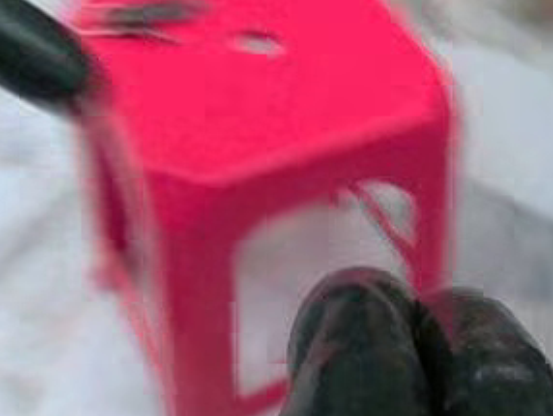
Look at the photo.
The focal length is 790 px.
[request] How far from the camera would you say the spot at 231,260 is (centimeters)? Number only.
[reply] 60.5
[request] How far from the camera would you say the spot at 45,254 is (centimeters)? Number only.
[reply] 100.5
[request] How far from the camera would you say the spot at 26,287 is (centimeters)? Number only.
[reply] 97.8
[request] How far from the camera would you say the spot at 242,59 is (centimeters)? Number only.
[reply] 61.0
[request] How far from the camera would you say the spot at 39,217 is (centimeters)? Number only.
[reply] 104.2
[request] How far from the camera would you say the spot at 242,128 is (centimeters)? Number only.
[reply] 56.5
